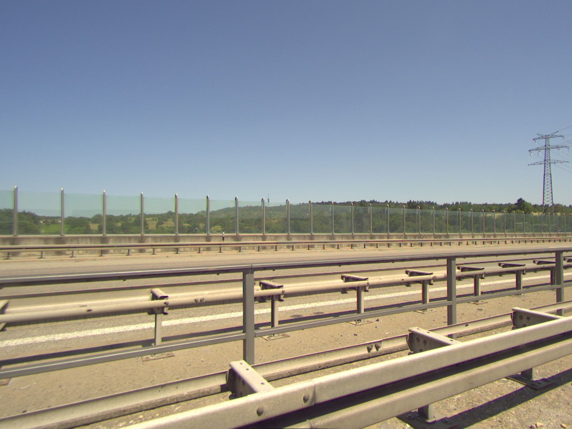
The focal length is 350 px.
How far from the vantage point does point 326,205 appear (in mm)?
28052

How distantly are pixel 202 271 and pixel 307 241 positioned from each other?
1432cm

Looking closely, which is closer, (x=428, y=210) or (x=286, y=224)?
(x=286, y=224)

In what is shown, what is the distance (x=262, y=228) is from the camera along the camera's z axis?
25.3 meters

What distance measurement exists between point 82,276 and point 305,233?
1769 cm

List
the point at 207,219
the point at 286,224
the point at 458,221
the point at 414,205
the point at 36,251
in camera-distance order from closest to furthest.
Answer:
the point at 36,251 < the point at 207,219 < the point at 286,224 < the point at 414,205 < the point at 458,221

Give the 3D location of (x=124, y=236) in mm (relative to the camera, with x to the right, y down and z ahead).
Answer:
(-9429, 1225, 21088)

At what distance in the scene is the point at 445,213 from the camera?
3479cm

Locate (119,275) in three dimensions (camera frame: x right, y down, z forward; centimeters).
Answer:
(-509, 180, 1104)

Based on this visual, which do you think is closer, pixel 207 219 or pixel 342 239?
pixel 207 219

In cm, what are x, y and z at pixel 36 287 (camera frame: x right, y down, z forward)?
(-608, 171, 887)

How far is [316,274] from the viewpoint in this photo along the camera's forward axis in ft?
35.2

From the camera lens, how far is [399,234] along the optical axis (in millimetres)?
31540

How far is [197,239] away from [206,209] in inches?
77.6

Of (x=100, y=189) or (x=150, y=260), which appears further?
(x=100, y=189)

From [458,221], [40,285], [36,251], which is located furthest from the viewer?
[458,221]

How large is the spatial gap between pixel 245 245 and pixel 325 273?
14203mm

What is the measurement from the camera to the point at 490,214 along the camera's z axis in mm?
38360

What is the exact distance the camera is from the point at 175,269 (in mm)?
12546

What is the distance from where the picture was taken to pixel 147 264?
1474cm

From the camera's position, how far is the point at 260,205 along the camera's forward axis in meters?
25.3

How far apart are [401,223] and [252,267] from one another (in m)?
22.1

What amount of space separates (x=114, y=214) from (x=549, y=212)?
1982 inches
